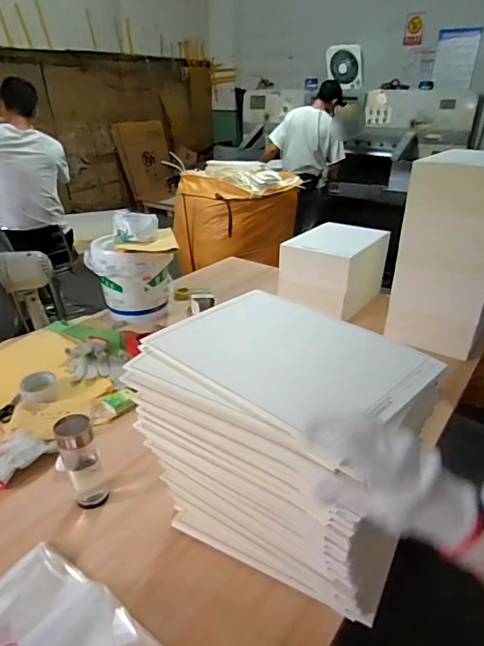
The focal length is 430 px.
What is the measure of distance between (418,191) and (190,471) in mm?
946

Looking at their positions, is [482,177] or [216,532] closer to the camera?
[216,532]

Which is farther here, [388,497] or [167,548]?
[167,548]

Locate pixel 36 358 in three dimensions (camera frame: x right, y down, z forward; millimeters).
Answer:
(-596, 107, 1266)

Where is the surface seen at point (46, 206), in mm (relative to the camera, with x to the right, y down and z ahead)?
(-1067, -629, 2462)

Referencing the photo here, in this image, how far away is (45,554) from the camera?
719mm

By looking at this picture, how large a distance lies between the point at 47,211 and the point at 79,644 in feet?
7.613

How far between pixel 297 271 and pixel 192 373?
3.180 ft

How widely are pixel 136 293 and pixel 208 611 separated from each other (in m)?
1.029

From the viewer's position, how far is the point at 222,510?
698mm

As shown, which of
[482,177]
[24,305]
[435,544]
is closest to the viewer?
[435,544]

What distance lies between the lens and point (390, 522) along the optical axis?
1.152 feet

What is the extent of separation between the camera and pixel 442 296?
3.958 ft

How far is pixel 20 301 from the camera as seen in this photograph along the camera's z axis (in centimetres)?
148.6

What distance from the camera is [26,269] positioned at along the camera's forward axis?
1.446 meters

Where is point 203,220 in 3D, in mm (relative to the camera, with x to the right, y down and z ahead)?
(-214, -562, 2479)

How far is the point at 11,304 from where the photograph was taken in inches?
57.85

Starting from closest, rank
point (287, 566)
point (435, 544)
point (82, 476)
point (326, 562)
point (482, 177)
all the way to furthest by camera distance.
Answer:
point (435, 544)
point (326, 562)
point (287, 566)
point (82, 476)
point (482, 177)

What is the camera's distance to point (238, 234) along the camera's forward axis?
7.975 ft

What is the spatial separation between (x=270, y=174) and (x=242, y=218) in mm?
364

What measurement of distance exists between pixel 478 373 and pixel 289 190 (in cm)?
139.1

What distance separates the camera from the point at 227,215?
2382mm

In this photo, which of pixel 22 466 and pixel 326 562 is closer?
pixel 326 562
